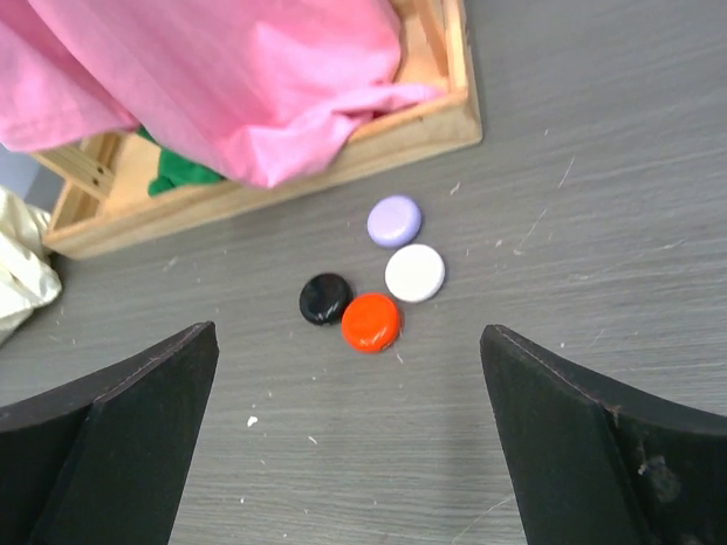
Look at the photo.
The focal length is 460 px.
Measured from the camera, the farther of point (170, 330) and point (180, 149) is point (170, 330).
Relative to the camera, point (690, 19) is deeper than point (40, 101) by 0.112 m.
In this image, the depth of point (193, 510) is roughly 0.378 m.
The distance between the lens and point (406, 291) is 0.372 m.
